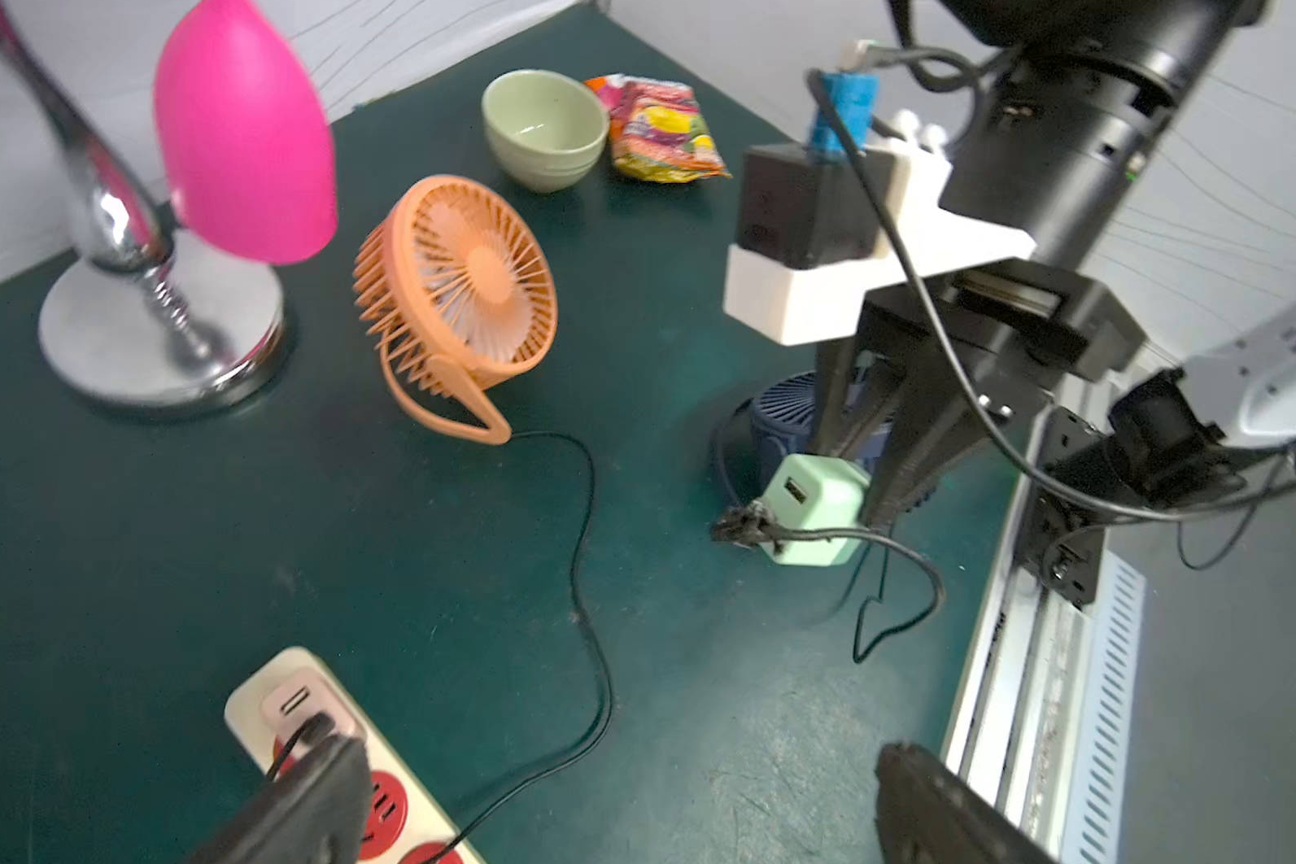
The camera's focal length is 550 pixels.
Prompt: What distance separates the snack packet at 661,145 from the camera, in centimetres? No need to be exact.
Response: 54cm

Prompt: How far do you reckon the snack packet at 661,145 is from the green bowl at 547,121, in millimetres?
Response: 113mm

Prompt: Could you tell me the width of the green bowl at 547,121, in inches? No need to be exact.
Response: 5in

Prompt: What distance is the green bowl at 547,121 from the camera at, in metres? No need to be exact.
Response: 0.53m

